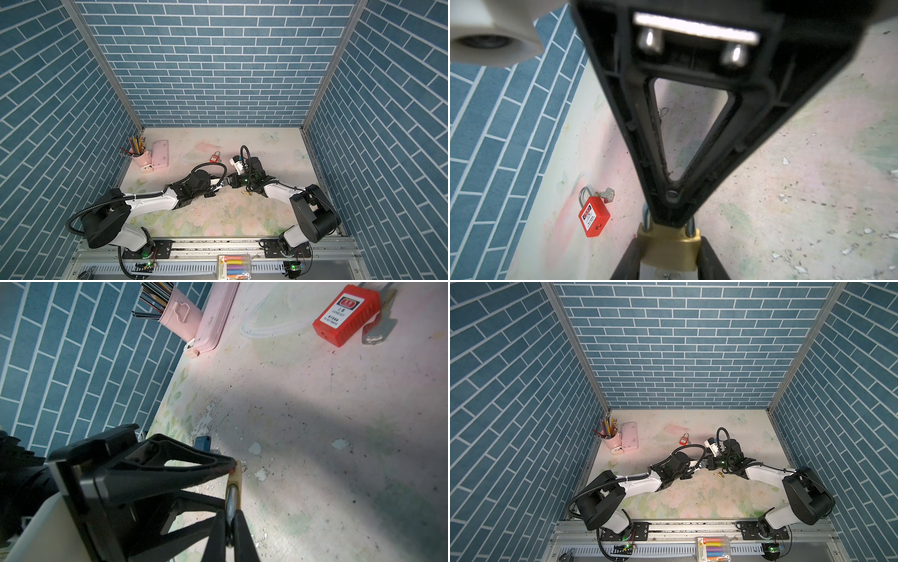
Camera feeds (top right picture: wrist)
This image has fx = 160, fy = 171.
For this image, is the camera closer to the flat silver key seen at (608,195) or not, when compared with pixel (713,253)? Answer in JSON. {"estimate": false}
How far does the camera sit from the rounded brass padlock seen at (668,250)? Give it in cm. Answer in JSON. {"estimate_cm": 8.2}
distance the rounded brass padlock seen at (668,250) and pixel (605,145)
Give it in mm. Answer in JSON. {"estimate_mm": 267}
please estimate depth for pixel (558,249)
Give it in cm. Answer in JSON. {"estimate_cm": 28.0}
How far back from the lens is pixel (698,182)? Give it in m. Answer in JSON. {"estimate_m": 0.062}
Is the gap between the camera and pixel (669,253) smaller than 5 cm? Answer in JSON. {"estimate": false}
